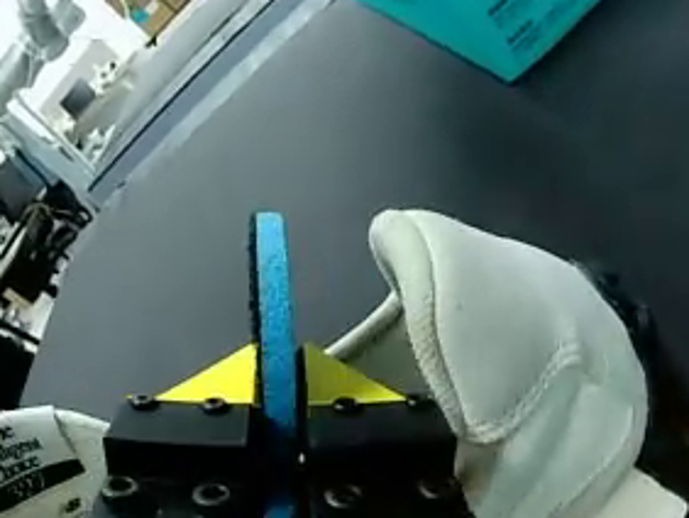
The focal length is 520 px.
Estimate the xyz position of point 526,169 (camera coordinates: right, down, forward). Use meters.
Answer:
(0.093, -0.042, 0.248)

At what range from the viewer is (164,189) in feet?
2.214

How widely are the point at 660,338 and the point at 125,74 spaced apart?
4.512m

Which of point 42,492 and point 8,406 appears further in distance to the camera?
point 8,406

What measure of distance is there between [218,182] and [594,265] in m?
0.427

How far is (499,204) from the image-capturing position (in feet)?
0.819

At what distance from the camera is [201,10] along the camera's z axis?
1.956 m

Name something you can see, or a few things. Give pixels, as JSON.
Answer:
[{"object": "thin blue insole", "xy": [269, 274]}]

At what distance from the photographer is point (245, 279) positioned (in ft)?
1.234

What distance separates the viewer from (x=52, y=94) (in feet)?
13.074

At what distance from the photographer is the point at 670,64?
0.208 m

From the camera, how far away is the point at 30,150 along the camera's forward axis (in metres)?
1.821

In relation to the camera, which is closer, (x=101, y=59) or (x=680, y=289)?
(x=680, y=289)

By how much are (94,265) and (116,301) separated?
205 mm

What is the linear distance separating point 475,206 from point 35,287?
15.580ft

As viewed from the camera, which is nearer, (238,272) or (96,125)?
(238,272)

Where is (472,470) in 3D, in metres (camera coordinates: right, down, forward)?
(0.025, 0.040, 0.090)

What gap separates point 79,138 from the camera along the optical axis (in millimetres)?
3917
